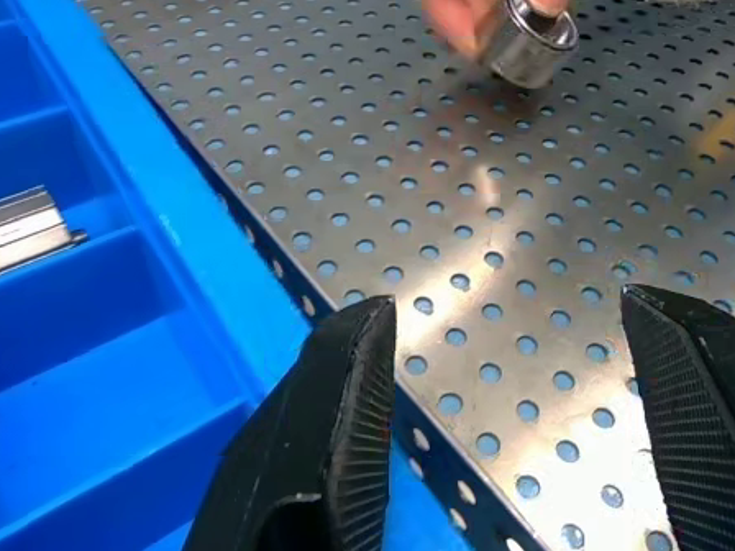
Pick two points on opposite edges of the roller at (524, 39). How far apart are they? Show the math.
Actual size: about 3.2 cm
Opposite edges: (490, 20), (560, 60)
Size in the image = sqrt((560 - 490)^2 + (60 - 20)^2) = 81 px
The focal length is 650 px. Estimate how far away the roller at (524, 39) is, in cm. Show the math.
Distance from the camera = focal length * actual size / size in the image = 650 * 3.2 / 81 = 25.7 cm
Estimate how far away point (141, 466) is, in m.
0.117
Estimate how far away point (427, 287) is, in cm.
21.7
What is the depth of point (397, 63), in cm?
30.6
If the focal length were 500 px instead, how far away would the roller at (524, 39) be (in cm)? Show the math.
Distance from the camera = focal length * actual size / size in the image = 500 * 3.2 / 81 = 19.8 cm
